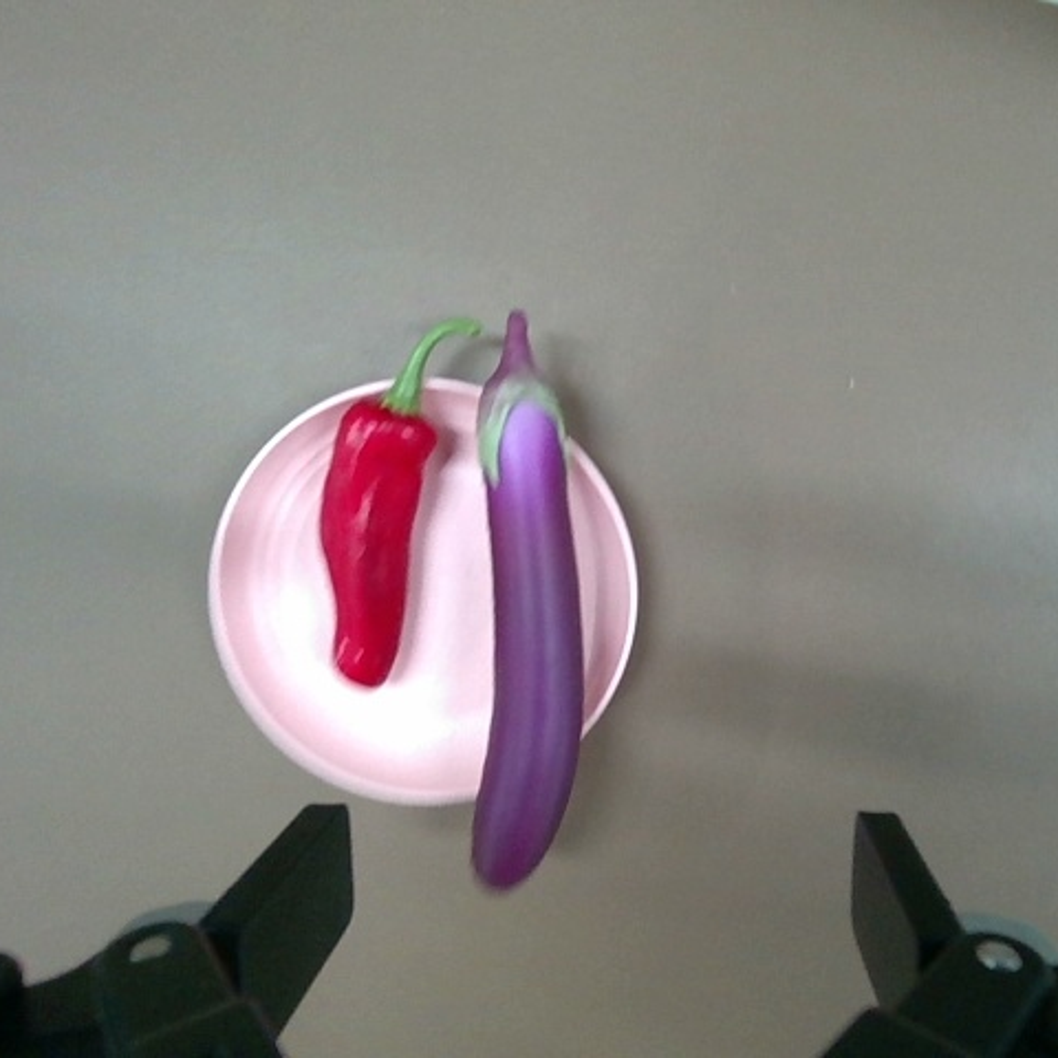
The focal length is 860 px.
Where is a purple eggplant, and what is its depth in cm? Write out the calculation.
Location: (534, 737)
Endpoints: (526, 878), (534, 365)
Apparent size = sqrt((534 - 526)^2 + (878 - 365)^2) = 513 px
Real size: about 22.1 cm
Depth = focal length * real size / apparent size = 860 * 22.1 / 513 = 37.0 cm
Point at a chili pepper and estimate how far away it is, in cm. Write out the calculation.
Location: (382, 446)
Endpoints: (335, 667), (417, 346)
Apparent size = sqrt((417 - 335)^2 + (667 - 346)^2) = 331 px
Real size: about 15.3 cm
Depth = focal length * real size / apparent size = 860 * 15.3 / 331 = 39.8 cm
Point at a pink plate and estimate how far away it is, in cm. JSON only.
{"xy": [408, 739], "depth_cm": 41.9}
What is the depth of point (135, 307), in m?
0.406
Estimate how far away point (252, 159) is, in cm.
40.0
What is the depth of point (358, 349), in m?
0.410
